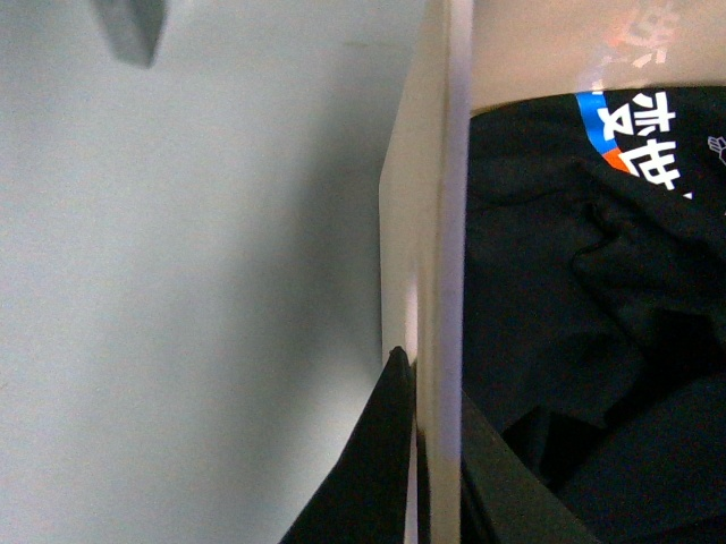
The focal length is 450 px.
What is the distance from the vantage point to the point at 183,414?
0.319m

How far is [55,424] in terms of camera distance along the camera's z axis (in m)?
0.316

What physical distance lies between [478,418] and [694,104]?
25.9cm

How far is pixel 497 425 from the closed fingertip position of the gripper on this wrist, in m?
0.152

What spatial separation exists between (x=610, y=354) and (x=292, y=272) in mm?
210

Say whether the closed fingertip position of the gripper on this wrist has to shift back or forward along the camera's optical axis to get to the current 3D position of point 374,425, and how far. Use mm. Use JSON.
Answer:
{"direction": "back", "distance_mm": 28}

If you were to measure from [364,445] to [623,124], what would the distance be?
249 millimetres

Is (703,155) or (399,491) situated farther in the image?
(703,155)

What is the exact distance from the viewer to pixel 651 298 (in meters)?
0.238

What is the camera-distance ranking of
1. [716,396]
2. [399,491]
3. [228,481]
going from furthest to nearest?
1. [228,481]
2. [716,396]
3. [399,491]

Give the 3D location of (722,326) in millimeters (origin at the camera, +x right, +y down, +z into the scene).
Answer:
(186, 25, 232)

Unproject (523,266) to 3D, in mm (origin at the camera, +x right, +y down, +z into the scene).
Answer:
(86, -6, 241)

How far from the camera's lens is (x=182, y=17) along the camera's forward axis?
0.348m

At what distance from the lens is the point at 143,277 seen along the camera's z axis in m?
0.327

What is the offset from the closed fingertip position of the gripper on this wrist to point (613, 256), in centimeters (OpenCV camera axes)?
(12.3, -3.0, 13.7)

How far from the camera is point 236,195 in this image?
33.5cm

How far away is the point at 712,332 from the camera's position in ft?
0.770

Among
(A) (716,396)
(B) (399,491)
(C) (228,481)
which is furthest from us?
(C) (228,481)

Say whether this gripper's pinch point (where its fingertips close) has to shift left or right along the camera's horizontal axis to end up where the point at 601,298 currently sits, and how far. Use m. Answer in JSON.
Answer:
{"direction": "right", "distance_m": 0.118}

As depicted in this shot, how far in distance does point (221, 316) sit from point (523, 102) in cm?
23.9

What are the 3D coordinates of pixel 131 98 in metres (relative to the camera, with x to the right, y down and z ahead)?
(-0.175, -0.137, 0.340)

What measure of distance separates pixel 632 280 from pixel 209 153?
29.2cm

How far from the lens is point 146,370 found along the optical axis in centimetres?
32.1

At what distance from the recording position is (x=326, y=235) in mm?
334

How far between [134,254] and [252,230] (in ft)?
0.287

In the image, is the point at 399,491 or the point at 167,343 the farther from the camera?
the point at 167,343

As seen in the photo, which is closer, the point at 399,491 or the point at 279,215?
the point at 399,491
